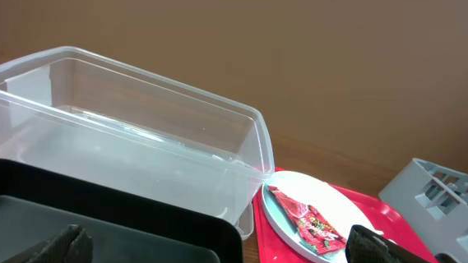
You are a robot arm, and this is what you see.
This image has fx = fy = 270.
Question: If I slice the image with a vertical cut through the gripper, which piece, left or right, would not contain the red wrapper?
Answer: Left

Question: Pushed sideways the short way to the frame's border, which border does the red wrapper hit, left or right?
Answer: Right

